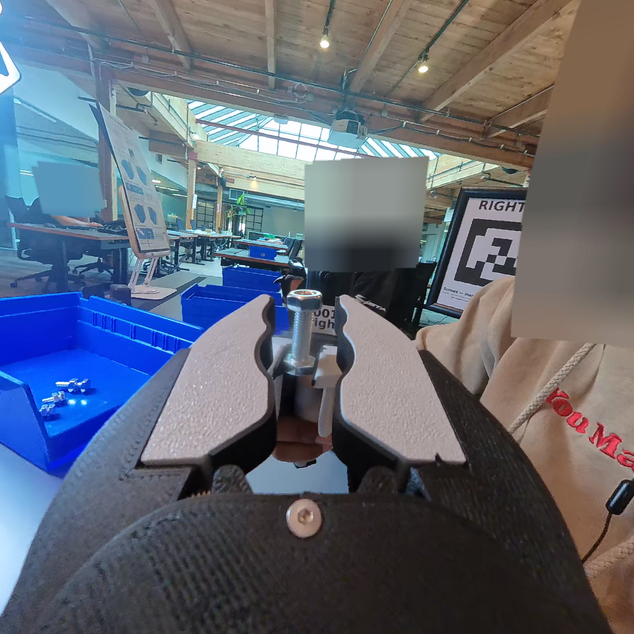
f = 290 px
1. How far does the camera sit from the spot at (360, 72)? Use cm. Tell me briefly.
The spot at (360, 72) sits 387.5 centimetres from the camera.
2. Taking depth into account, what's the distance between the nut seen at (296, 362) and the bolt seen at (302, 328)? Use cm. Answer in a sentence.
As the crow flies, the nut seen at (296, 362) to the bolt seen at (302, 328) is 1.9 centimetres.
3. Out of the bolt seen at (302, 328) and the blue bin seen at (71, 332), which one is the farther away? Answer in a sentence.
In this photo, of the bolt seen at (302, 328) and the blue bin seen at (71, 332), the more distant one is the blue bin.
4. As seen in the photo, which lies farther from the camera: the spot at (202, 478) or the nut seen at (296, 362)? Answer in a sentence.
Ranking the spot at (202, 478) and the nut seen at (296, 362) by depth, the farther comes out as the nut seen at (296, 362).
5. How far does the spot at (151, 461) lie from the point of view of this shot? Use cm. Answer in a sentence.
The estimated depth of the spot at (151, 461) from the camera is 6.1 centimetres.
